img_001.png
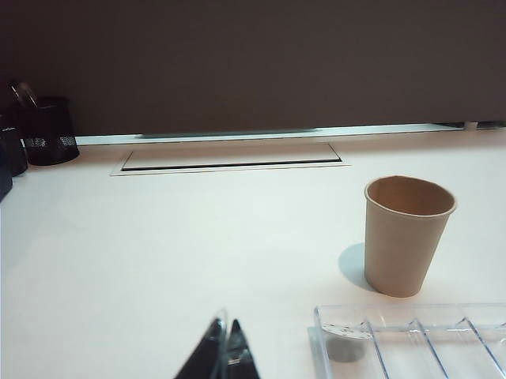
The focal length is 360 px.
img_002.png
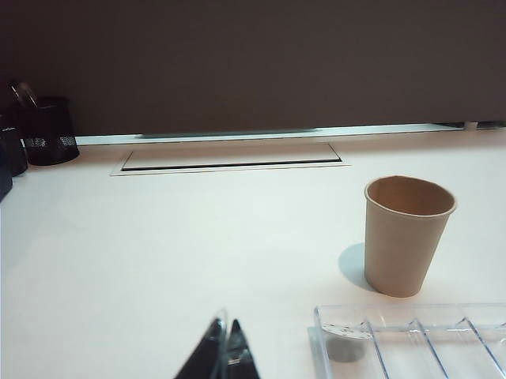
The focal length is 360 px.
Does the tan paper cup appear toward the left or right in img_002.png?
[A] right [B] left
A
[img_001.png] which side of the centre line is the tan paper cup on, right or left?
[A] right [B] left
A
